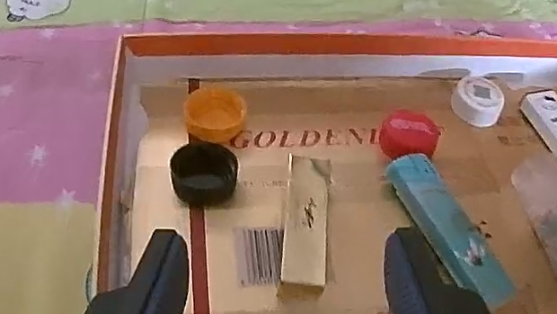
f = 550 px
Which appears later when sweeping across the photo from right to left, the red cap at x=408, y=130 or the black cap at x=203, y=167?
The black cap
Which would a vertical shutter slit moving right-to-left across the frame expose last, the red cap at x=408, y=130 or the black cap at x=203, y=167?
The black cap
